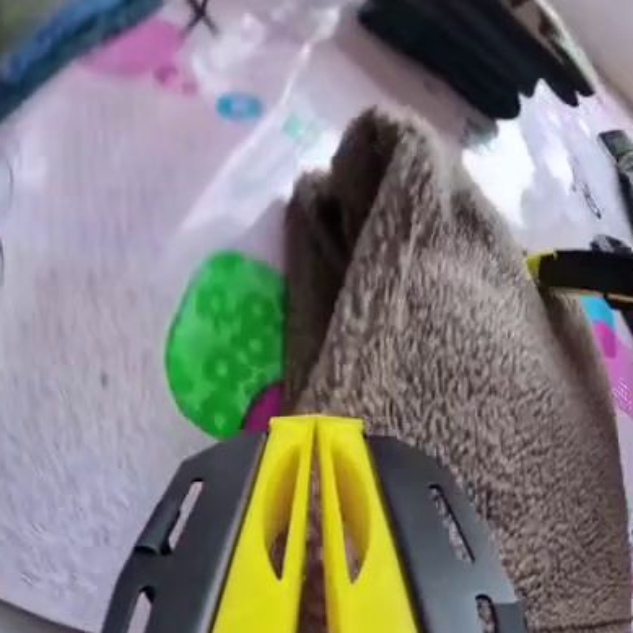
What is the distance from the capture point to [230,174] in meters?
0.323

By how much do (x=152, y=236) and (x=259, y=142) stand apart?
5.22 inches

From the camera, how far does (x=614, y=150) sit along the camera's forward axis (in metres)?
0.970

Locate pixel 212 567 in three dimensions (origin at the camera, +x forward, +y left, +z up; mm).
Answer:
(71, 19, -44)

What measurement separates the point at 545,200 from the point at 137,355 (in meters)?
0.596

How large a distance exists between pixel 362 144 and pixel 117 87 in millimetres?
198

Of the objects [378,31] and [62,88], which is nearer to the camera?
[62,88]

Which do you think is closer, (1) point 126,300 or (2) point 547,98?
(1) point 126,300

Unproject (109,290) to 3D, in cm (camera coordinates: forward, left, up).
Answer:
(24.2, 11.4, 1.8)

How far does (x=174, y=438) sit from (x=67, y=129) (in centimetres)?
22.9

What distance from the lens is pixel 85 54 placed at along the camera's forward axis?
322mm

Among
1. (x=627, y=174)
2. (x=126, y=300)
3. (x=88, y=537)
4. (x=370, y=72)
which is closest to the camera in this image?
(x=88, y=537)

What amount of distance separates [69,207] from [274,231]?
133 mm

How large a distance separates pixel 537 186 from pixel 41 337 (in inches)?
25.26

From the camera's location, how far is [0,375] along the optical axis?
195 mm

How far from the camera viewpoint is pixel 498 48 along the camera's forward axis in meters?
0.548

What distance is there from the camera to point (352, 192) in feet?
0.921

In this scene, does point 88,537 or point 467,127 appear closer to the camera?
point 88,537

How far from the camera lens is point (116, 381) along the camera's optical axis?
219 mm

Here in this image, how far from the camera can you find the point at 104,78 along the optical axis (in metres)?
0.322

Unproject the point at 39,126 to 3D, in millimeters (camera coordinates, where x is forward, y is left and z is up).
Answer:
(275, 184, 141)

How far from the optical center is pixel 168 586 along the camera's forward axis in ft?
0.219

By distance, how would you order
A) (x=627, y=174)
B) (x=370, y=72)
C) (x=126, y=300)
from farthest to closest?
(x=627, y=174)
(x=370, y=72)
(x=126, y=300)
